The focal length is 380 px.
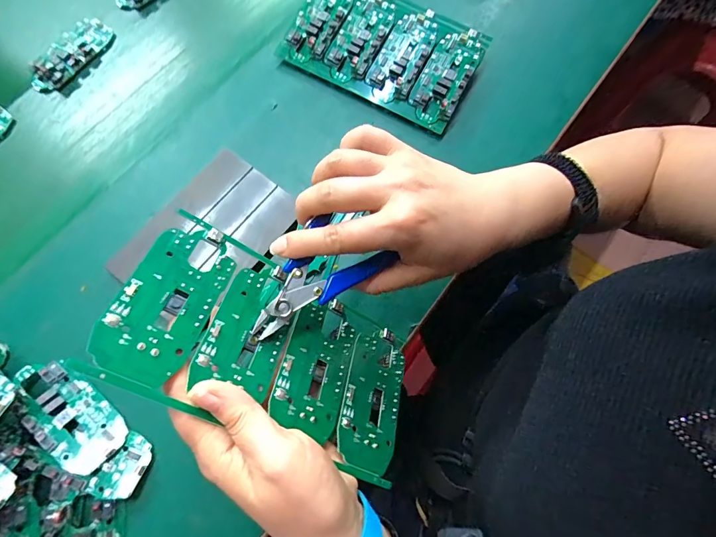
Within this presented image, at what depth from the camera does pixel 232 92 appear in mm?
386

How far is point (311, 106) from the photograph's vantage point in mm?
384

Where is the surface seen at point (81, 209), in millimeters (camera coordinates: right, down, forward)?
(-252, -54, 347)

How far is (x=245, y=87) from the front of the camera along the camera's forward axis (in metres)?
0.386

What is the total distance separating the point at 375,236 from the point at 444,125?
0.216 meters

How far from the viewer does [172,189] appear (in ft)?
1.154

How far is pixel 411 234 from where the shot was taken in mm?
212

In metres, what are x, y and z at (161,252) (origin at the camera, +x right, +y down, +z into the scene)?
(-0.113, -0.009, 0.220)

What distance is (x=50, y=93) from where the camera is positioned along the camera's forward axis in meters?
0.392

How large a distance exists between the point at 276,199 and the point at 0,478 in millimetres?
274

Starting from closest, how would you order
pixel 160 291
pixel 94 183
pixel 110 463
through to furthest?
pixel 160 291 < pixel 110 463 < pixel 94 183

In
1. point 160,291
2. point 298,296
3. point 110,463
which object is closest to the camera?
point 160,291

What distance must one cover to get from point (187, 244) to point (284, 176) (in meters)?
0.153

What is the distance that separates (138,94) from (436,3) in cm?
34.4

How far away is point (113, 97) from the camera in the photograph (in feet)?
1.272

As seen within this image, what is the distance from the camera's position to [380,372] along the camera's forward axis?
278mm

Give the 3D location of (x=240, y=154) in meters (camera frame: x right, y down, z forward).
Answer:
(-0.112, -0.110, 0.367)

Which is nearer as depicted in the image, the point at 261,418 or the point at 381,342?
the point at 261,418

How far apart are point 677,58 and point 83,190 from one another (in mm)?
1133

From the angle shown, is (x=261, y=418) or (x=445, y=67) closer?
(x=261, y=418)

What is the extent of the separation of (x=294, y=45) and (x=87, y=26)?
0.752ft

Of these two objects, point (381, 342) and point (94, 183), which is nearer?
point (381, 342)

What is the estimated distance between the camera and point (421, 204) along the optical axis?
21.3 centimetres
